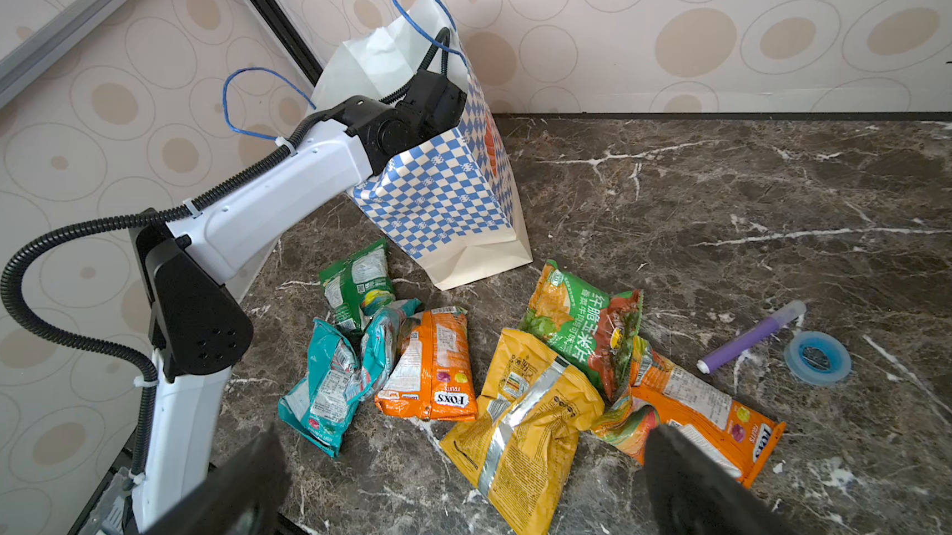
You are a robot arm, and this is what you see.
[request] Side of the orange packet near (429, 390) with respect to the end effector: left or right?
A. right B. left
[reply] B. left
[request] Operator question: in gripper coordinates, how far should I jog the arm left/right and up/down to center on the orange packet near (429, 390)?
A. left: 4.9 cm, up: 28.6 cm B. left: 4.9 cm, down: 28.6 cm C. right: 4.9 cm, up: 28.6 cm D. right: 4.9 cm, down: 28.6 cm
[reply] B. left: 4.9 cm, down: 28.6 cm
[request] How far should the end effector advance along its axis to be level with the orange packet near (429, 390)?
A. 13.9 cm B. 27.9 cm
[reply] B. 27.9 cm
